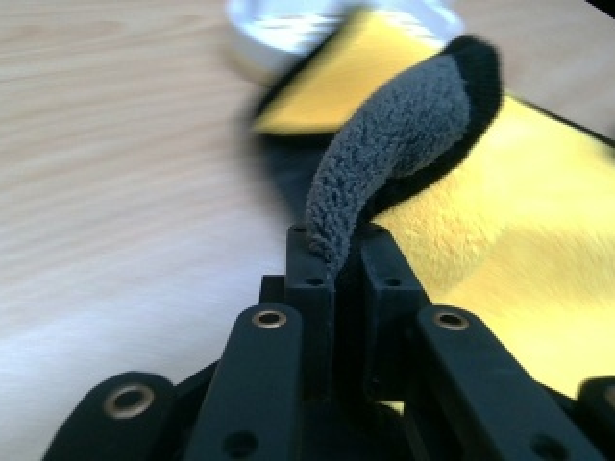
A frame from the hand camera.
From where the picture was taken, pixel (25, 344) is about 127 millimetres away.
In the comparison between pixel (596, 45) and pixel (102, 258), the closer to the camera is pixel (102, 258).
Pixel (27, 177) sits 162 millimetres from the camera.
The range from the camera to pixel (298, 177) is 199 millimetres.
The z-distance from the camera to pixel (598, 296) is 186 millimetres.
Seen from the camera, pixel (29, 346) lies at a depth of 127 millimetres.
